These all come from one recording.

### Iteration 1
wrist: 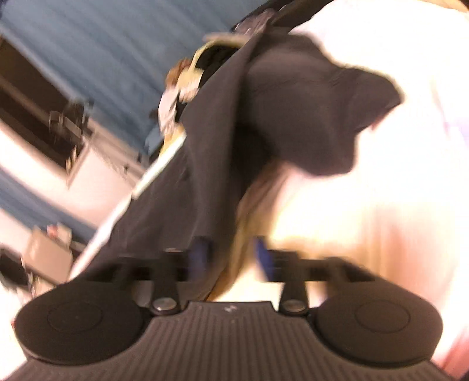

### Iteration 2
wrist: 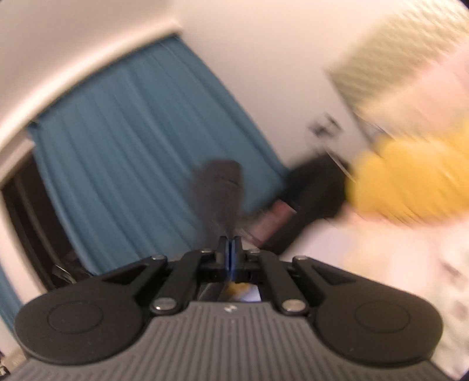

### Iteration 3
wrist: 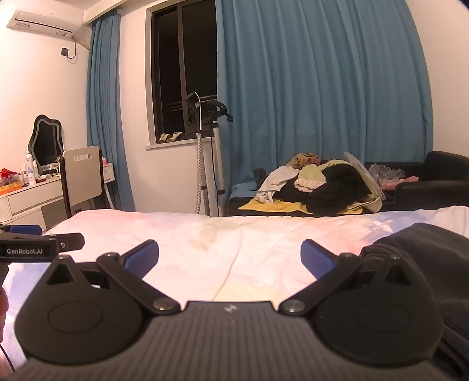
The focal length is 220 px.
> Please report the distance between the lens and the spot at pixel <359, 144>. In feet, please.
roughly 4.3ft
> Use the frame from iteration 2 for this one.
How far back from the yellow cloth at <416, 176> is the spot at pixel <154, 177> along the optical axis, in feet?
roughly 3.7ft
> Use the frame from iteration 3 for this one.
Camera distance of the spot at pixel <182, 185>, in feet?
roughly 5.8ft
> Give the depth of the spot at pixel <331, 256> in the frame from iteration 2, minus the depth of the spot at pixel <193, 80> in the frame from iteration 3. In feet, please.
-3.9ft
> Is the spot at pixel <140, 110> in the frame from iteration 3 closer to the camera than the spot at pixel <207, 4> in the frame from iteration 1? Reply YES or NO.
NO
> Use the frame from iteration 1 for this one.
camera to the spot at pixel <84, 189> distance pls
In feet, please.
roughly 5.0ft
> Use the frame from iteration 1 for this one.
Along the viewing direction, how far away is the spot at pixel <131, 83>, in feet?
roughly 4.0ft
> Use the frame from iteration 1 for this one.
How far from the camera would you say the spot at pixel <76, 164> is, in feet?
roughly 4.6ft
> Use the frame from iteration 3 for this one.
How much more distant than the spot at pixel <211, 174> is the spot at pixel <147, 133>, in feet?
roughly 1.0ft
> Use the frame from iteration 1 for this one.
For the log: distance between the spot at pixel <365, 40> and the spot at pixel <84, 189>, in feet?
roughly 6.4ft
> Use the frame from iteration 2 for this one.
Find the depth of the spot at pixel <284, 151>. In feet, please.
roughly 5.4ft
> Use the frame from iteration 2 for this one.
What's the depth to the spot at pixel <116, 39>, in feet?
roughly 4.5ft
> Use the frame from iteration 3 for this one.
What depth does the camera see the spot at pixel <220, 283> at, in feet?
roughly 1.2ft
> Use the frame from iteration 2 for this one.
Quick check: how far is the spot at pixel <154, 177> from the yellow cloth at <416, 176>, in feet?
roughly 4.9ft
